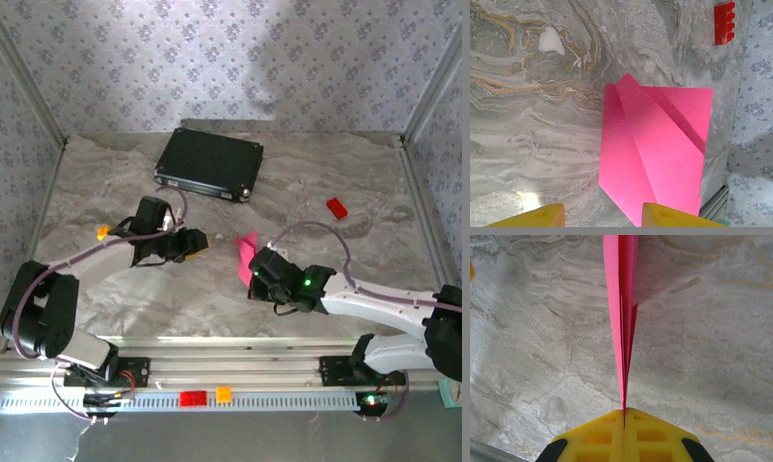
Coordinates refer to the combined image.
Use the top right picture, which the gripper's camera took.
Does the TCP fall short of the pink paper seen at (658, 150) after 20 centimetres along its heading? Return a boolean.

False

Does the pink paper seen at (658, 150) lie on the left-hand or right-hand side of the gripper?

From what I can see, right.

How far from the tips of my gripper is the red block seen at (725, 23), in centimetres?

The red block seen at (725, 23) is 41.1 centimetres away.

